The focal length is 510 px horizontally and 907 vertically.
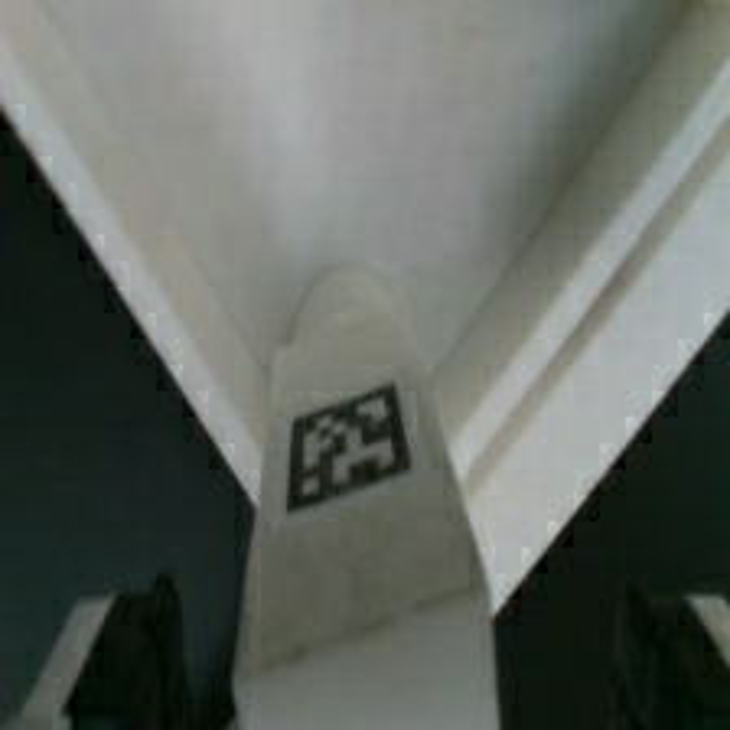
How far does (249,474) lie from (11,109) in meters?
0.066

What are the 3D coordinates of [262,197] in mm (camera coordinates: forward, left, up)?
(139, 29, 25)

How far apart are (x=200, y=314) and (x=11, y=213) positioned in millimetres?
55

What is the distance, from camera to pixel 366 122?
0.137 meters

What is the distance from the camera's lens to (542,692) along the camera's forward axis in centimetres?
18.0

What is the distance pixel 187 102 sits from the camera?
13.2cm

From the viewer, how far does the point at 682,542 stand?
173 mm

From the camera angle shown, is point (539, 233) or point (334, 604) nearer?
point (334, 604)

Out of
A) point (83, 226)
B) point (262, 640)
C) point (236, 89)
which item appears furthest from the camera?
point (236, 89)

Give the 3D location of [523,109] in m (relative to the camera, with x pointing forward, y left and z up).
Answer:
(0.140, -0.041, 0.038)

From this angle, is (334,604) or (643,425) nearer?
(334,604)

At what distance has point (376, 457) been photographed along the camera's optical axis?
85 mm

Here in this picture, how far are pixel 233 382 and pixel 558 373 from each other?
8.1cm

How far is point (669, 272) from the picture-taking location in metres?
0.125

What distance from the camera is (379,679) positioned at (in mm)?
66

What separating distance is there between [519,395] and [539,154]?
0.041m

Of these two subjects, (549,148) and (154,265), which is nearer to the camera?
(154,265)

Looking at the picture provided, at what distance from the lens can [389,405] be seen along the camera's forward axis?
0.313 ft

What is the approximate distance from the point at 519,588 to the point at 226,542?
0.314ft

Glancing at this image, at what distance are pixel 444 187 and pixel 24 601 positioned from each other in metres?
0.146

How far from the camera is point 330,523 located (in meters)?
0.078

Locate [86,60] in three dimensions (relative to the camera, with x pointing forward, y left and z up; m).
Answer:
(0.129, 0.071, 0.042)

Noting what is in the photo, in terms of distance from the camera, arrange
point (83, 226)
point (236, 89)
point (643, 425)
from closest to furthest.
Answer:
point (83, 226)
point (236, 89)
point (643, 425)
